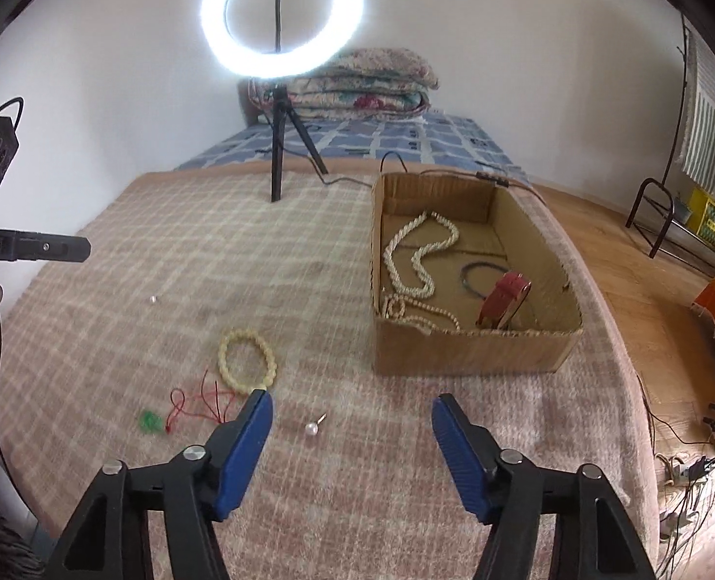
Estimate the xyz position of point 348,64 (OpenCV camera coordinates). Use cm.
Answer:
(-2.5, -84.3, 88.7)

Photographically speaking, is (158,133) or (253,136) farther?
(253,136)

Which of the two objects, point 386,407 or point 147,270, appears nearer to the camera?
point 386,407

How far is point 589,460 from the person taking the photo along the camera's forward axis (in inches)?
6.04

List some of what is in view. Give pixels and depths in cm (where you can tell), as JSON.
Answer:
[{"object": "dark bangle", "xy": [473, 274]}, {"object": "cardboard box", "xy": [473, 352], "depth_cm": 18.8}, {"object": "pearl necklace", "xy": [418, 266]}, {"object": "red-strap watch", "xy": [504, 298], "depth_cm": 20.5}, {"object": "green pendant", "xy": [185, 407], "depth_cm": 19.7}, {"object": "black tripod", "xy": [277, 138], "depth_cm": 43.6}]

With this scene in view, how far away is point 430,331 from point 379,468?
0.095 metres

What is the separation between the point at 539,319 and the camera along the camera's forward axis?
250mm

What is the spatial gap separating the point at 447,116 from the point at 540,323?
143.0cm

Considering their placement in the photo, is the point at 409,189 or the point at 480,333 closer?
the point at 480,333

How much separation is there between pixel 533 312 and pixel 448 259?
111 mm

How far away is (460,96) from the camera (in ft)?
4.230

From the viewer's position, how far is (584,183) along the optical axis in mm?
1383

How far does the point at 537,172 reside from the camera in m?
1.452

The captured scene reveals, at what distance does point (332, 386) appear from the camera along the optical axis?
8.51 inches

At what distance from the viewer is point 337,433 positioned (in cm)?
18.8

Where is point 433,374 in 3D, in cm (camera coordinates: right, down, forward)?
(5.8, 6.3, 21.8)

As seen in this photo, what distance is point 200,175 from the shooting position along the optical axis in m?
0.590

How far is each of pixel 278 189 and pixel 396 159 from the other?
0.326m
